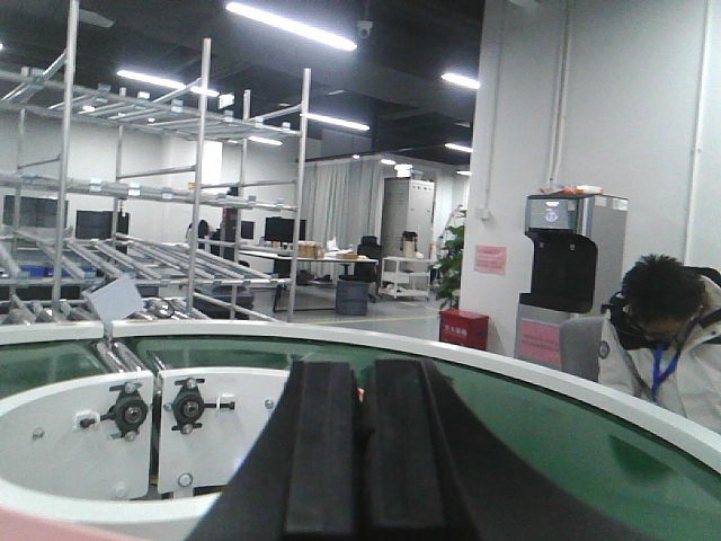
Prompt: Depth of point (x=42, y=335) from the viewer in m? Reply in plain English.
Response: From where the picture was taken, point (x=42, y=335) is about 1.42 meters away.

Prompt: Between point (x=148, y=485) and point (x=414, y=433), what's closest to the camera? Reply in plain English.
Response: For point (x=148, y=485) versus point (x=414, y=433), closer to the camera is point (x=414, y=433).

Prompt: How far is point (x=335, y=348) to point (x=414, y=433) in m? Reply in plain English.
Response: The 3D distance between point (x=335, y=348) and point (x=414, y=433) comes to 1.50 meters.

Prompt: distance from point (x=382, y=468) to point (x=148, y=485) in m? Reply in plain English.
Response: The actual distance between point (x=382, y=468) and point (x=148, y=485) is close to 1.14 meters.

